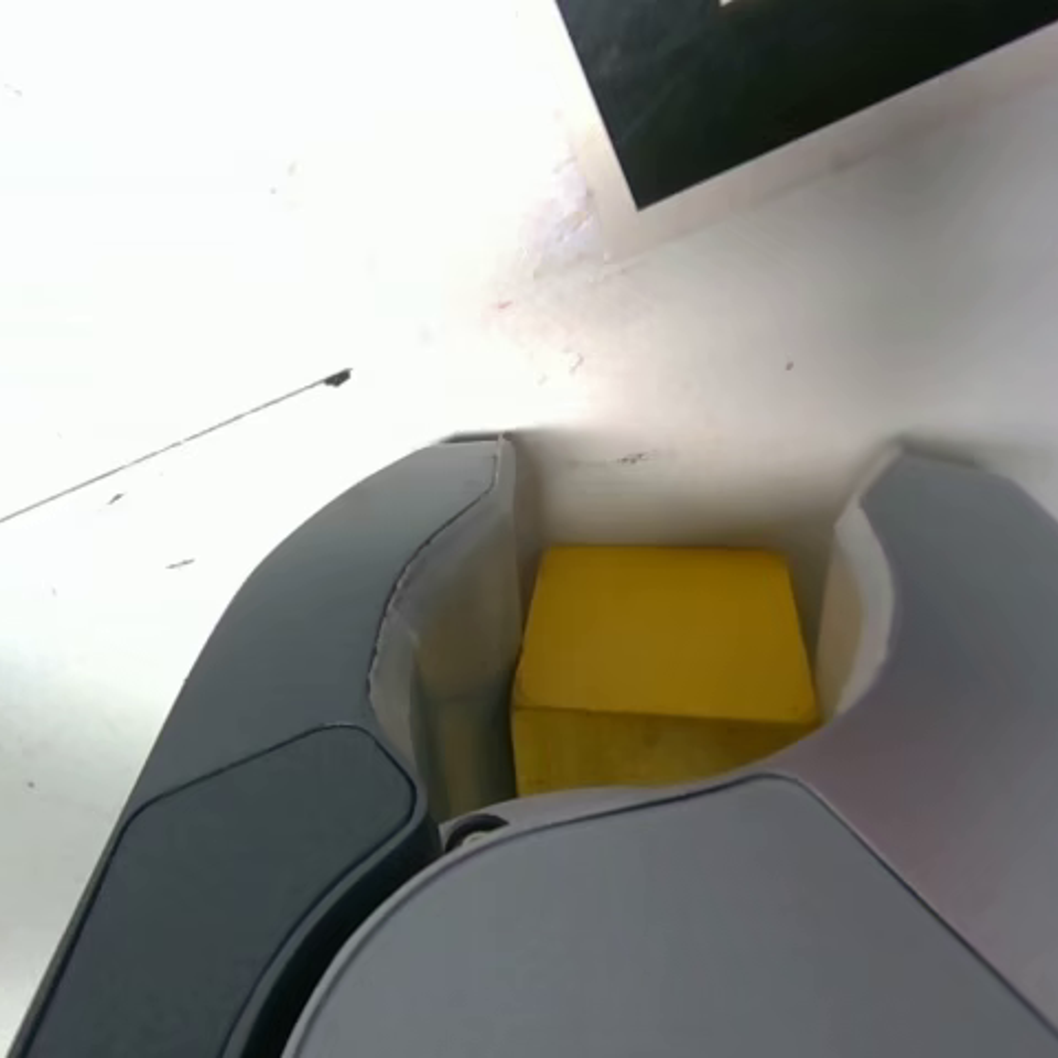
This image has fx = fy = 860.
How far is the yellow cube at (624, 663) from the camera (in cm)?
11.9
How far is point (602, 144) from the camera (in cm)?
11.3
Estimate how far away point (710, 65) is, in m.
0.107
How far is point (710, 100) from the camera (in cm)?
10.9
